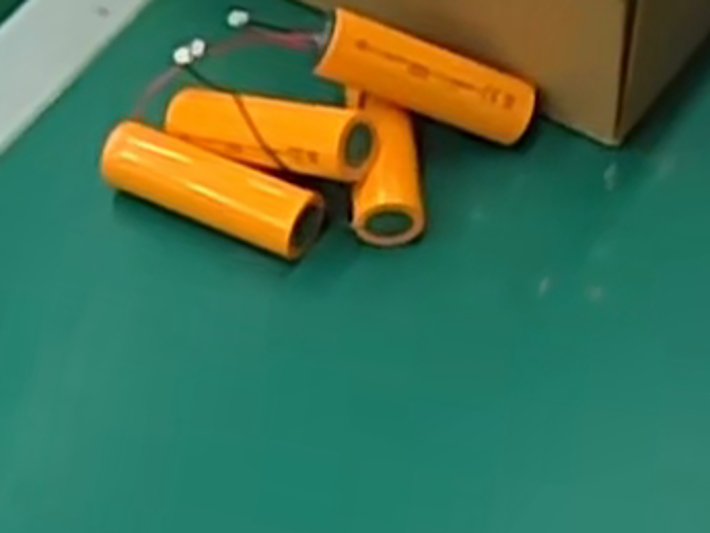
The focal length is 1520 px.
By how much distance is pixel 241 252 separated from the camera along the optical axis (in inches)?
18.77

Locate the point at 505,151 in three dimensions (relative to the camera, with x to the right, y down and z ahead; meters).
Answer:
(0.049, -0.037, 0.491)

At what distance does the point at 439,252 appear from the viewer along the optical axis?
469 mm

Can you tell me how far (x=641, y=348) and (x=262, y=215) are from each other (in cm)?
12.2

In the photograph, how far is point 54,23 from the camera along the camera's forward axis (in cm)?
54.1

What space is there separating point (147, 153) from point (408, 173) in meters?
0.085

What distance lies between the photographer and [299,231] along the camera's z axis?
471 millimetres

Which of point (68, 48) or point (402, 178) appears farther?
point (68, 48)

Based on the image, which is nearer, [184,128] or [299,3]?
[184,128]

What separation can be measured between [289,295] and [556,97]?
0.109m

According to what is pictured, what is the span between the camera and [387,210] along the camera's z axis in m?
0.462

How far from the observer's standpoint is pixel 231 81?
492 millimetres

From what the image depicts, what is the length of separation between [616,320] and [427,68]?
9.6 cm

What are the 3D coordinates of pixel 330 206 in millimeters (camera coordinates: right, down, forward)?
(-8, -19, 475)

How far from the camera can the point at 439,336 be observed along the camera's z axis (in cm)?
46.3

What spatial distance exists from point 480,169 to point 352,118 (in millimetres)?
53

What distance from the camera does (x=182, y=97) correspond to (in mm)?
491

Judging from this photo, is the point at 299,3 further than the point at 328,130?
Yes

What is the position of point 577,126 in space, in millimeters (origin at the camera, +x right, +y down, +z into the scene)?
(73, -46, 493)

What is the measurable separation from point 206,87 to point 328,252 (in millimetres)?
69

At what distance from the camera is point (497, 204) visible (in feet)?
1.572
